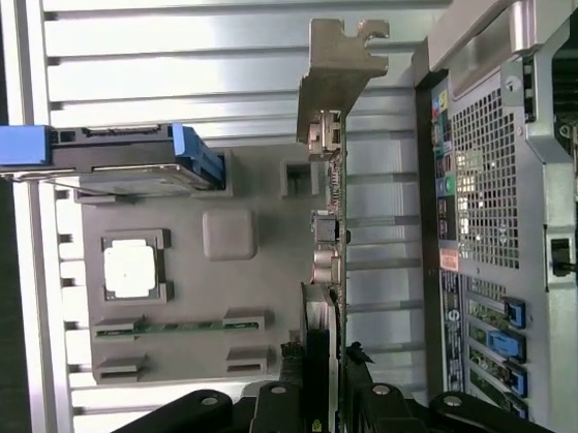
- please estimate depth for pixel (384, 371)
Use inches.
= 14.6
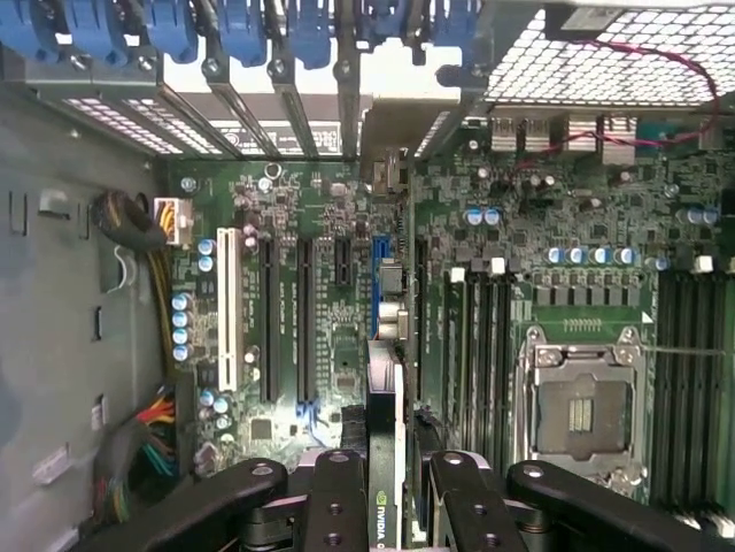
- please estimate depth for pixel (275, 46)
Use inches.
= 5.3
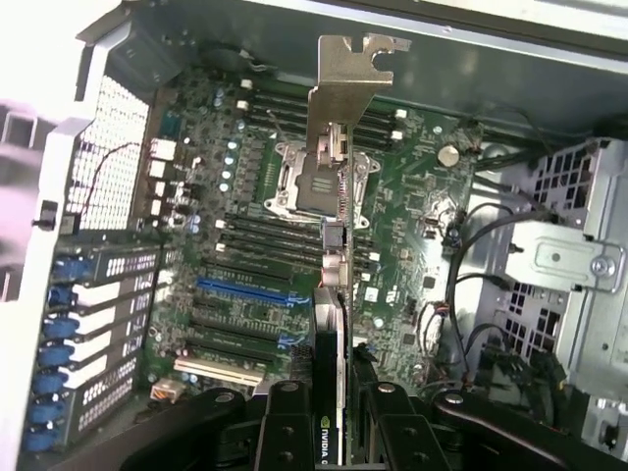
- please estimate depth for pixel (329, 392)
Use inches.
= 5.2
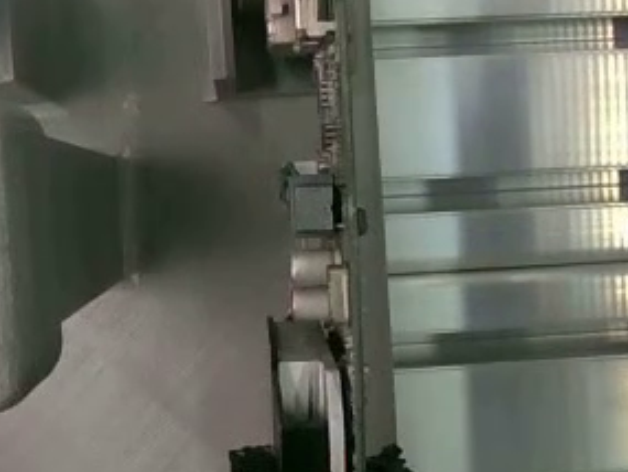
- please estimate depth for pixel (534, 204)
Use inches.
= 9.0
